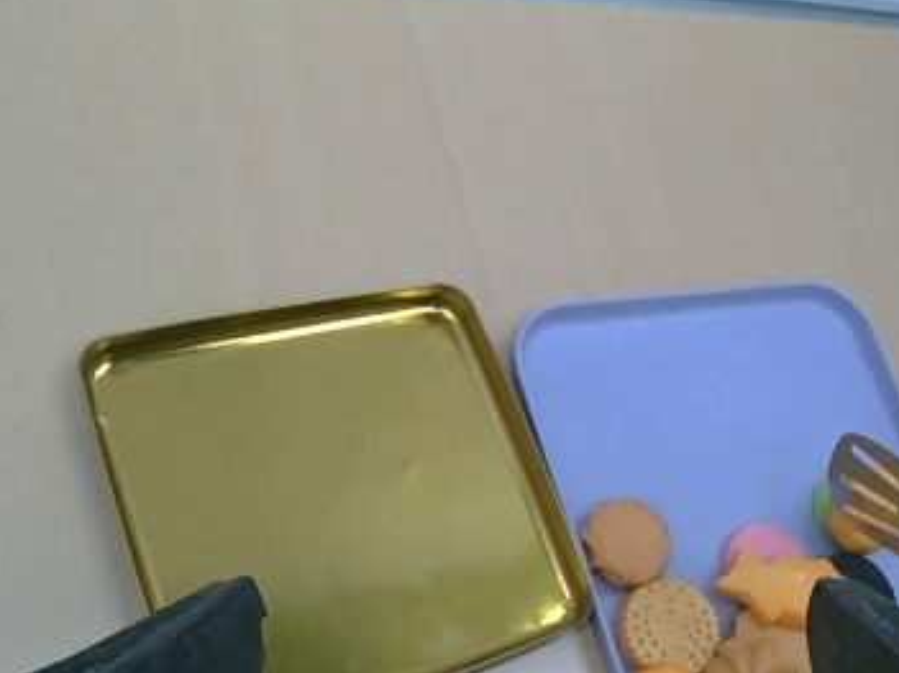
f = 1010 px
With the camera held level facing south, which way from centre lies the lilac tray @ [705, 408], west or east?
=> west
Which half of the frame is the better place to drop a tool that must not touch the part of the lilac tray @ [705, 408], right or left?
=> left
